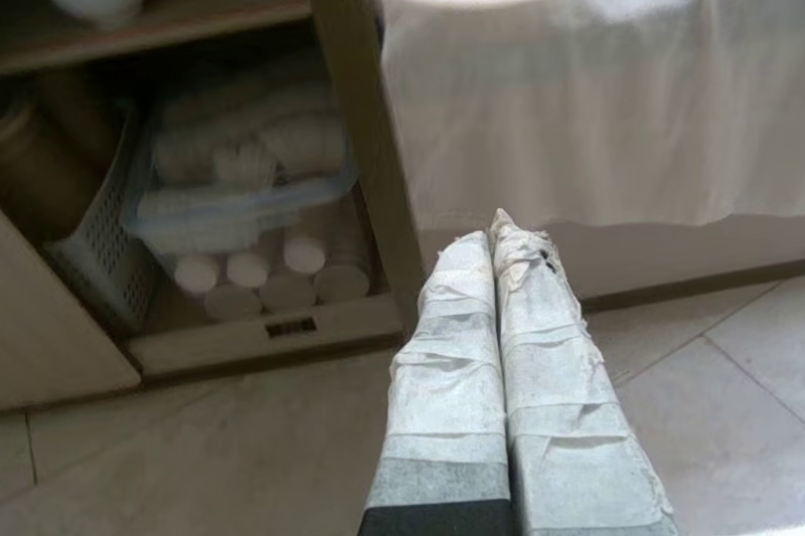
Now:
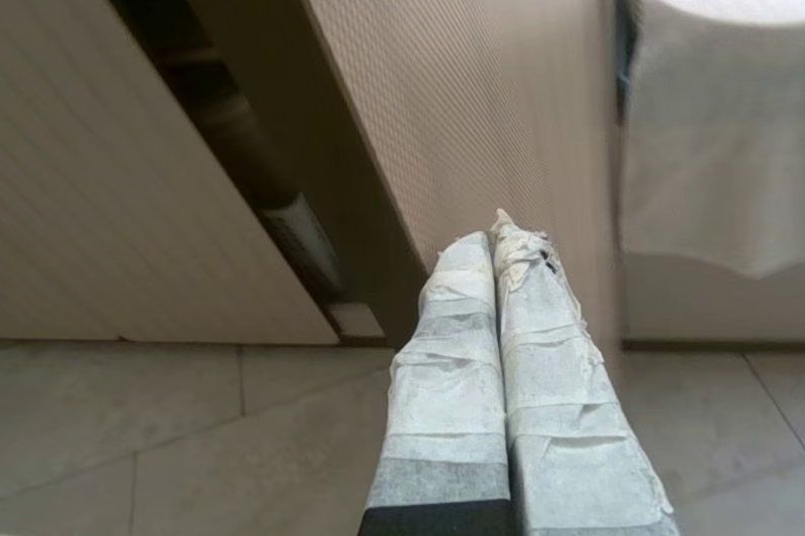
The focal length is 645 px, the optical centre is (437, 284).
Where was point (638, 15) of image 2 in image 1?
[381, 6]
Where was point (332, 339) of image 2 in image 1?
[134, 381]
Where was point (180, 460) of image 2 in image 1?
out of view
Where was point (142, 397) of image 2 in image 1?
out of view
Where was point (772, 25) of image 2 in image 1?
[487, 6]
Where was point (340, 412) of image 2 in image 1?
[151, 455]
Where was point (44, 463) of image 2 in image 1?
out of view
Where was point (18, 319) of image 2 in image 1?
out of view
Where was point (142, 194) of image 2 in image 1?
out of view
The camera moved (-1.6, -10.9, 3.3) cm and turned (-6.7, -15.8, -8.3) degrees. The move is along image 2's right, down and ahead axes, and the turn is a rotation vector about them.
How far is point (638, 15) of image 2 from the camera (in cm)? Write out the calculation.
Match in image 1: (381, 6)
Lens distortion: small
Corrected for the turn = (381, 6) rotated by (6.7, 15.8, 8.3) degrees = (613, -89)
Parallax in y = -89 - 15 = -104 px
Pixels from centre = -89 - 284 = -373 px
Depth = (focal length * move down - pixels from centre * move ahead) / parallax = (645 * (-10.9) - (-373) * 3.3) / (-104) = (-7030.5 - (-1230.9)) / (-104) = -5799.6 / (-104) = 55.8 cm
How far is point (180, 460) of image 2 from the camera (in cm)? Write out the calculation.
Match in image 1: out of view, so can't triangulate
Depth by eye ≈ 102.1 cm
